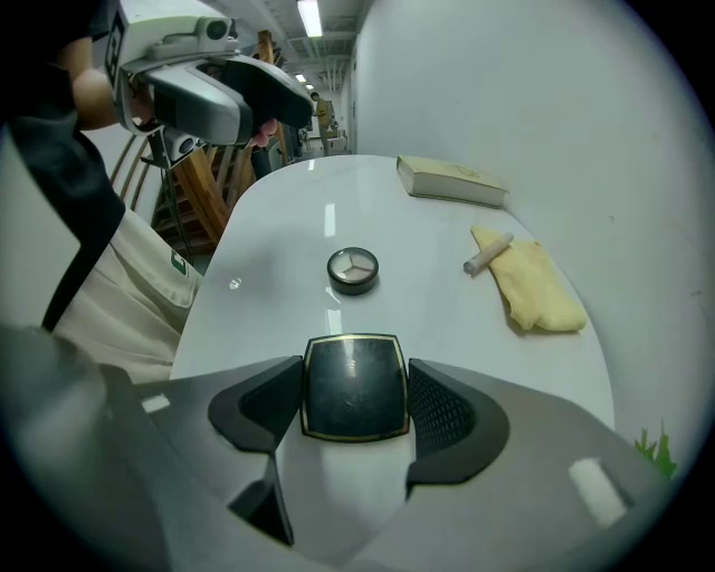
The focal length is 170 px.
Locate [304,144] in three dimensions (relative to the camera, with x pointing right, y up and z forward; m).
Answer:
(-1.344, 3.343, 3.431)

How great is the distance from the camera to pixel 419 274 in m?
0.18

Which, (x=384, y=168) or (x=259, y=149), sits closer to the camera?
(x=384, y=168)

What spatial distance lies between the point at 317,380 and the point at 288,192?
1.136 feet

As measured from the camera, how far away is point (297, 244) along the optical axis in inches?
8.16

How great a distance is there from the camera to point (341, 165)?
423 mm

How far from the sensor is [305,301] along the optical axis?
0.511ft

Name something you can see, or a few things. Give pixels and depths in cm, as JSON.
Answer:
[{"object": "squarish black compact", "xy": [355, 387], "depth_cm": 9.0}]

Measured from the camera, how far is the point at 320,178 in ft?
1.18

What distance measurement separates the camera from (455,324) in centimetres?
14.0

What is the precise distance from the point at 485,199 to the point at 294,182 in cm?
42.7

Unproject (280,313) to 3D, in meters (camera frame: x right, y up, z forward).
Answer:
(-0.072, -0.032, 0.147)

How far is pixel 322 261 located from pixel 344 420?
0.495 ft

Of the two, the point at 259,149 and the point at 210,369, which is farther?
the point at 259,149

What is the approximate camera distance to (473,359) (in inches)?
4.71

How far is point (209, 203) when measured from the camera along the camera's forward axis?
2.762ft

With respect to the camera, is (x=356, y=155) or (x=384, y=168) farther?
(x=356, y=155)

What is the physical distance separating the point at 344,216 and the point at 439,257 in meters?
0.15
